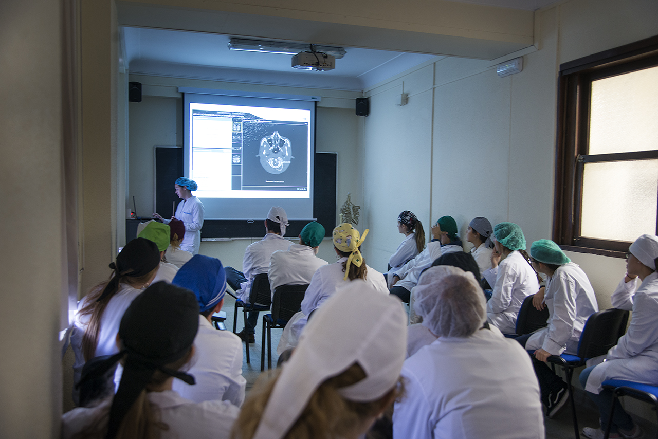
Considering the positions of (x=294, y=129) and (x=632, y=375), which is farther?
(x=294, y=129)

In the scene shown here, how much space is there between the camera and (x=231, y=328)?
16.4 ft

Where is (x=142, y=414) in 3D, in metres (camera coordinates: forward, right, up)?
(0.95, -0.39, -0.41)

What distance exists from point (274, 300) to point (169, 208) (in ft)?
12.4

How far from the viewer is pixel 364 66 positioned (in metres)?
6.46

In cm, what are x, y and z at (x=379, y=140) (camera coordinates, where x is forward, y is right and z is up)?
(689, 77, 119)

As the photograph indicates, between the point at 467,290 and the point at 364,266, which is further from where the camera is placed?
the point at 364,266

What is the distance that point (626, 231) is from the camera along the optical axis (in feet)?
10.7

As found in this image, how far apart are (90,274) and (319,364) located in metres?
2.68

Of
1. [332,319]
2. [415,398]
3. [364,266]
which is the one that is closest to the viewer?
[332,319]

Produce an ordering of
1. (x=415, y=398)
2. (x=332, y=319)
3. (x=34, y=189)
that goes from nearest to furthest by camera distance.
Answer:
(x=332, y=319)
(x=34, y=189)
(x=415, y=398)

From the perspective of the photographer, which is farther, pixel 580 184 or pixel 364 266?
pixel 580 184

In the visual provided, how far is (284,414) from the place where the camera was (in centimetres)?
65

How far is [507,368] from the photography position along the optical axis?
1354mm

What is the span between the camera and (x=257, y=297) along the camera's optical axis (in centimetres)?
373

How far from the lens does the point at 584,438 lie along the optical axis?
278 centimetres

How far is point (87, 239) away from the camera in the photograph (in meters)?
2.86

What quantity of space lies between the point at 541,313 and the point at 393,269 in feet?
7.37

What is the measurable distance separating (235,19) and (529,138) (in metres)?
2.65

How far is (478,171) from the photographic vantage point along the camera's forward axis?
471 centimetres

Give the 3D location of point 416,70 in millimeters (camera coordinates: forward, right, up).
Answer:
(5824, 1115, 1910)

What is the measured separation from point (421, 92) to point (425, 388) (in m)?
4.93

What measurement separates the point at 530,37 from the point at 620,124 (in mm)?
1087
